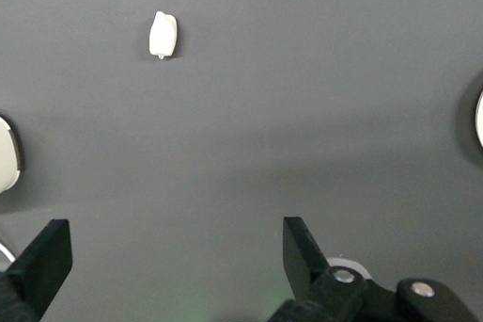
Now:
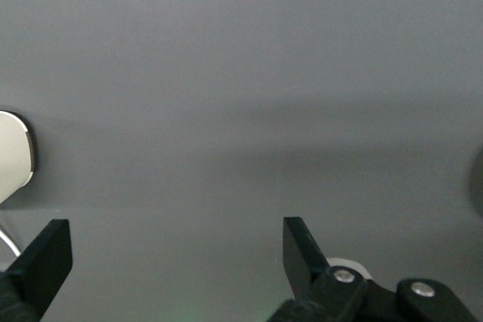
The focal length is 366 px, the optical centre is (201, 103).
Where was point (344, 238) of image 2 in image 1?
[341, 202]
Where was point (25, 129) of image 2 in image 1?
[8, 127]
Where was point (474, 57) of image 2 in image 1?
[441, 4]
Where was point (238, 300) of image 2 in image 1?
[243, 281]
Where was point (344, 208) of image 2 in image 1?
[337, 171]
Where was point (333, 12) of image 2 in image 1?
out of view
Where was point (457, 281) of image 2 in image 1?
[458, 232]
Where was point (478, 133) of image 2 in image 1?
[457, 79]
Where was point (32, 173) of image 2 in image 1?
[19, 172]
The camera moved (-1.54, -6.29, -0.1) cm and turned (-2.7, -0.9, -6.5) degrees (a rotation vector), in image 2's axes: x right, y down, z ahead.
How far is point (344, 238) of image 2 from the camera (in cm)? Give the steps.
Match in image 1: (341, 202)
Lens distortion: small
Without the rotation = (341, 202) rotated by (2.7, 0.9, 6.5) degrees = (335, 200)
Parallax in y = 200 − 238 = -38 px
Pixels from centre = 200 − 103 = 97 px
Depth = (focal length × move down − pixels from centre × move ahead) ÷ parallax = (366 × (-6.29) − 97 × (-0.1)) ÷ (-38) = (-2302.14 − (-9.7)) ÷ (-38) = -2292.44 ÷ (-38) = 60.3 cm
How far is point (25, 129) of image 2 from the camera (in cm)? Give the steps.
Match in image 1: (8, 127)
Lens distortion: small
Without the rotation = (8, 127) rotated by (2.7, 0.9, 6.5) degrees = (15, 88)
Parallax in y = 88 − 129 = -41 px
Pixels from centre = 88 − 103 = -15 px
Depth = (focal length × move down − pixels from centre × move ahead) ÷ parallax = (366 × (-6.29) − (-15) × (-0.1)) ÷ (-41) = (-2302.14 − 1.5) ÷ (-41) = -2303.64 ÷ (-41) = 56.2 cm
